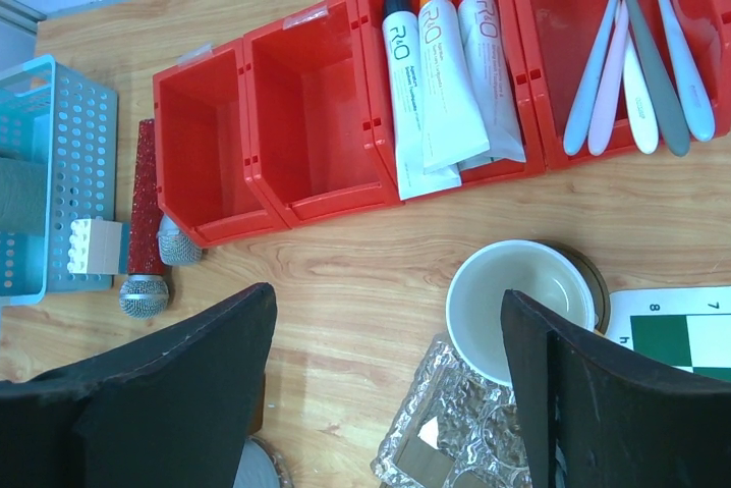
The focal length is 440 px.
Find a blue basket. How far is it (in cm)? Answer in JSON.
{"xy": [38, 126], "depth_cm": 63.8}
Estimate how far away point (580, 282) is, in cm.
22.9
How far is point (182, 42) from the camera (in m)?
0.55
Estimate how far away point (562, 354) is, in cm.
8.9
